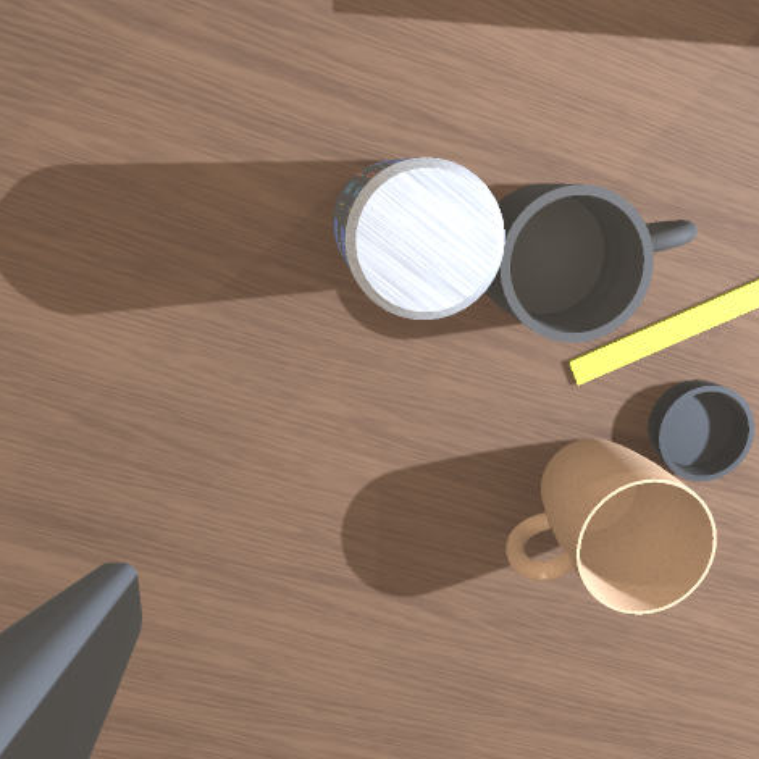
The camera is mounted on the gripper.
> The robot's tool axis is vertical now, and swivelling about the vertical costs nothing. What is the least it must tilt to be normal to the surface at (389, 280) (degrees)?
0
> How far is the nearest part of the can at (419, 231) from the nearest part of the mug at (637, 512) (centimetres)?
12
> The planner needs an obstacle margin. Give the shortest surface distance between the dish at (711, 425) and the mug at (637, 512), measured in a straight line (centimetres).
1
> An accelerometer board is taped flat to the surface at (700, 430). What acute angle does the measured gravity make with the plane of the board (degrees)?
90
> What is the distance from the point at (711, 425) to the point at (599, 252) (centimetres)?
13
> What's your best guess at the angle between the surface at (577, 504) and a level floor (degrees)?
89
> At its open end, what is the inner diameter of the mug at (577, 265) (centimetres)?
7
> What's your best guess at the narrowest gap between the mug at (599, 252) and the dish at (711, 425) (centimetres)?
7
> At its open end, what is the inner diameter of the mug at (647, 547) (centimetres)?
7
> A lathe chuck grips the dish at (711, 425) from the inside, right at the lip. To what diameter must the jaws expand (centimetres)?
5
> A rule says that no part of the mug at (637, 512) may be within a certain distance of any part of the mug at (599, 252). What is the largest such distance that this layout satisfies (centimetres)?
7
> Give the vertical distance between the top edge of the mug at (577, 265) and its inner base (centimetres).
6
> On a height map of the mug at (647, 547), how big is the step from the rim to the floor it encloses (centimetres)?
9
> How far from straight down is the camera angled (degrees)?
15
